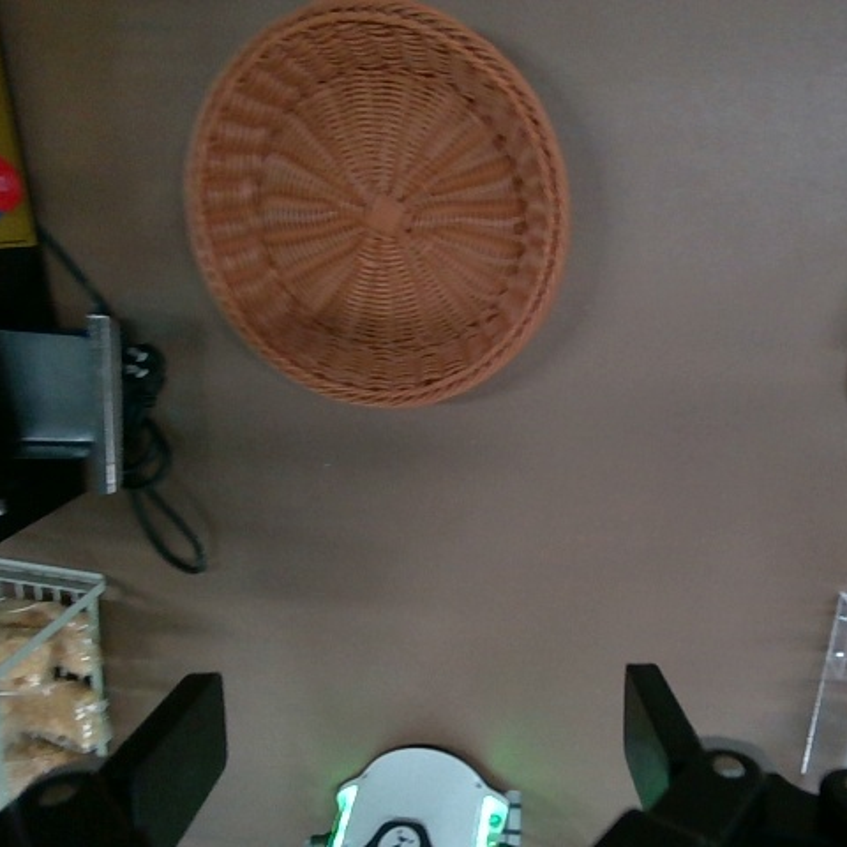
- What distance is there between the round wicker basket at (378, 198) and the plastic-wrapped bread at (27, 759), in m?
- 0.674 m
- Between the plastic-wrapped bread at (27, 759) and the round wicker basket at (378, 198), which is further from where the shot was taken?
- the plastic-wrapped bread
